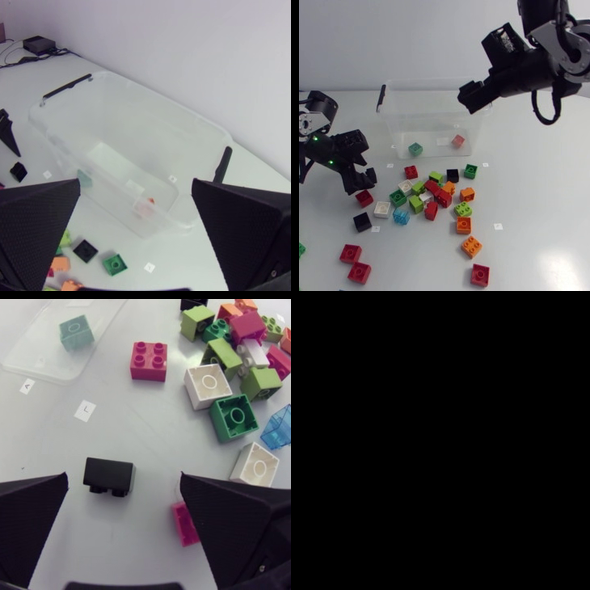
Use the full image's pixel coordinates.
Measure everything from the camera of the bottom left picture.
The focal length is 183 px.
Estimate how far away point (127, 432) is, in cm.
15.5
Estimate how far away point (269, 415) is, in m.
0.140
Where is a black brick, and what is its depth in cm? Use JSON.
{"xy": [109, 476], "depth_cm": 11.6}
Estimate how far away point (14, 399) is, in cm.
18.4
